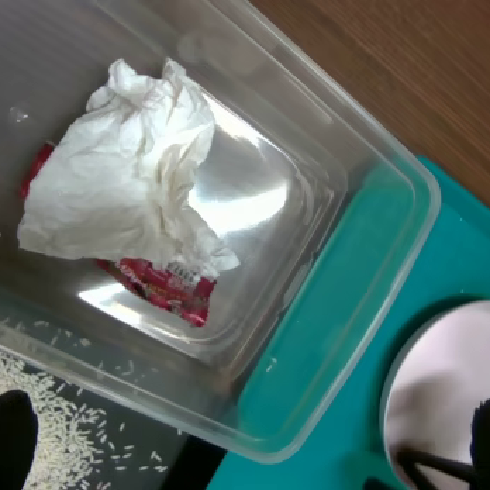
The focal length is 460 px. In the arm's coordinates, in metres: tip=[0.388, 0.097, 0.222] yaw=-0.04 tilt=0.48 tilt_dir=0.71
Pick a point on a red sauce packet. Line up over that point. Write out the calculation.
Red sauce packet: pixel (172, 287)
Going straight down, the gripper lands at: (143, 271)
Offset right in the picture ~ 0.016 m
Offset up in the picture ~ -0.011 m
Picture right, in the arm's axes = (cos(yaw), sin(yaw)) = (cos(-0.04), sin(-0.04)) = (0.999, -0.040)
Picture up, in the arm's axes = (-sin(yaw), cos(yaw)) = (0.040, 0.999)
Move = offset right * picture right + offset up * picture up = 0.016 * (0.999, -0.040) + (-0.011) * (0.040, 0.999) = (0.016, -0.012) m
New position = tip + move = (0.388, 0.097) + (0.016, -0.012) = (0.404, 0.085) m
Distance to move = sqrt(0.016**2 + (-0.012)**2) = 0.02000 m
Lined up before the move (within 0.02 m)? 0.02000 >= 0.02, so no
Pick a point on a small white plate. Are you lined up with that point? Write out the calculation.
Small white plate: pixel (469, 361)
Going straight down, the gripper lands at: (143, 271)
Offset right in the picture ~ 0.298 m
Offset up in the picture ~ -0.107 m
Picture right, in the arm's axes = (cos(yaw), sin(yaw)) = (cos(-0.04), sin(-0.04)) = (0.999, -0.040)
Picture up, in the arm's axes = (-sin(yaw), cos(yaw)) = (0.040, 0.999)
Move = offset right * picture right + offset up * picture up = 0.298 * (0.999, -0.040) + (-0.107) * (0.040, 0.999) = (0.293, -0.119) m
New position = tip + move = (0.388, 0.097) + (0.293, -0.119) = (0.681, -0.022) m
Distance to move = sqrt(0.293**2 + (-0.119)**2) = 0.316 m
Lined up (within 0.02 m)? 0.316 >= 0.02, so no
